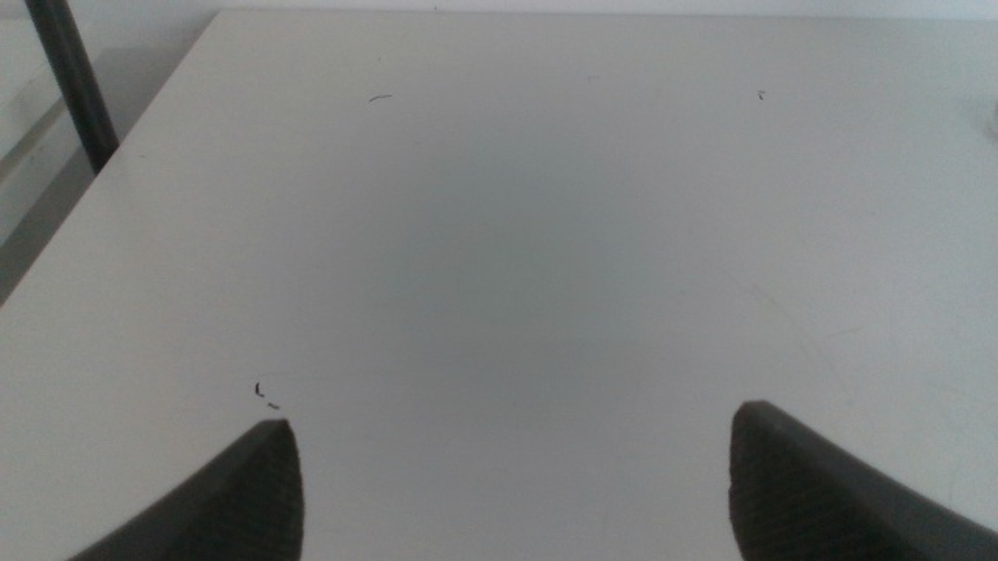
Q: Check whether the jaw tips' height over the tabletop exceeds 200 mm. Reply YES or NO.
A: NO
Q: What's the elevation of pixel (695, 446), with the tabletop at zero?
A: It's 0 mm up.
